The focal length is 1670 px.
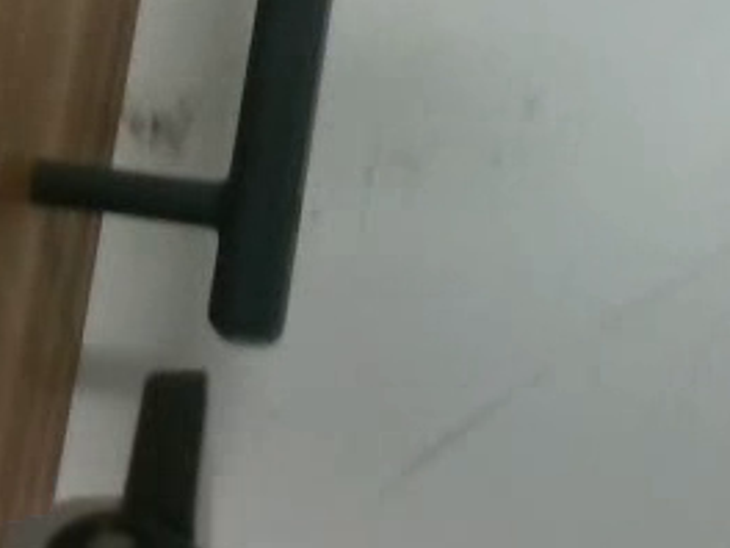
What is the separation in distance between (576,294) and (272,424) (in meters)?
0.080

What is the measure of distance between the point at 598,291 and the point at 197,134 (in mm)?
107

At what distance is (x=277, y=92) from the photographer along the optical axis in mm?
343

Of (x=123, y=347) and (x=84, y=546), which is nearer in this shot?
(x=84, y=546)

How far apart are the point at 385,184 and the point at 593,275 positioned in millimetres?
55

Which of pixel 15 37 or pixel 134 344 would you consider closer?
pixel 15 37

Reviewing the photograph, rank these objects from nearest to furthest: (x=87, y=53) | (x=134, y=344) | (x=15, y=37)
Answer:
(x=15, y=37)
(x=87, y=53)
(x=134, y=344)

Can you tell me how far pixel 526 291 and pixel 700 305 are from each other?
0.041 meters

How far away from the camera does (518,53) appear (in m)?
0.420

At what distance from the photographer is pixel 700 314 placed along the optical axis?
405mm

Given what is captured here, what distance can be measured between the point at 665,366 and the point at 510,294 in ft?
0.130

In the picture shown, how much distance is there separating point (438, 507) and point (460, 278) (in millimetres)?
55

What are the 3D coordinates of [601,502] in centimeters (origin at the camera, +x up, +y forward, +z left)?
(-5.3, 39.9, -5.5)

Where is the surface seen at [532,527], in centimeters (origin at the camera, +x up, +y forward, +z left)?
(-5.8, 39.9, -3.9)

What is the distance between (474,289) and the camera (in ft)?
1.345

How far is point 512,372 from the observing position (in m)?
0.406

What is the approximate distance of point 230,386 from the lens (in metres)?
0.410

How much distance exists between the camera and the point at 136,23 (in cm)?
42.9

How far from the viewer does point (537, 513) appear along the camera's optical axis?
1.312ft

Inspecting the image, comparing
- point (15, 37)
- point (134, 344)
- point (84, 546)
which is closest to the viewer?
point (84, 546)

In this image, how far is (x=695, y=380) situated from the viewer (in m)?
0.403

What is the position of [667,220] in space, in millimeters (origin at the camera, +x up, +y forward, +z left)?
(13, 410, -73)

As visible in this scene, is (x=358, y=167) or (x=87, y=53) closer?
(x=87, y=53)
